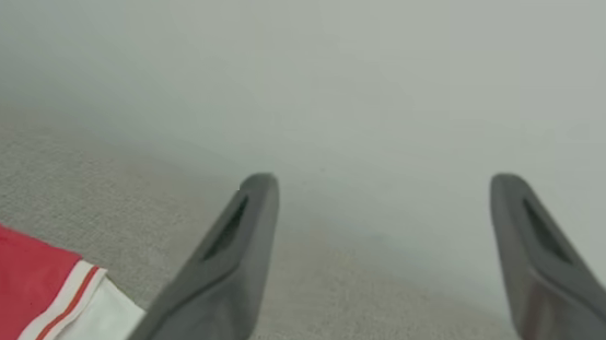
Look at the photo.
Q1. Tell me the distance between the camera and point (543, 141). No need to be exact. Use a full sentence.
A1. Along the camera's viewing axis, point (543, 141) is 49 cm out.

Q2. What's the distance from my viewpoint to point (131, 302)? No need to be exact. Use a full sentence.
A2. The camera sees point (131, 302) at a depth of 33 cm.

Q3. What is the range offset of point (354, 96) behind point (346, 316)? No need to be exact. Use a full sentence.
A3. The camera's distance to point (354, 96) is greater than its distance to point (346, 316) by 15 cm.

Q4. In three-dimensional space, how far apart are point (354, 96) and point (208, 92)? No need to be exact. Use a full sentence.
A4. The estimated distance from point (208, 92) to point (354, 96) is 15 cm.

Q5. Find the distance between point (543, 141) and point (46, 97). No need to be exact. Use a full sentence.
A5. Point (46, 97) lies at a distance from point (543, 141) of about 52 cm.

Q6. Need depth of point (467, 197) from the camera. No need to be exact. Use a full sentence.
A6. Seen from the camera, point (467, 197) lies at a depth of 54 cm.

Q7. Point (208, 92) is how far from the camera? No need to be exact. Use a full sentence.
A7. The distance from the camera to point (208, 92) is 56 cm.

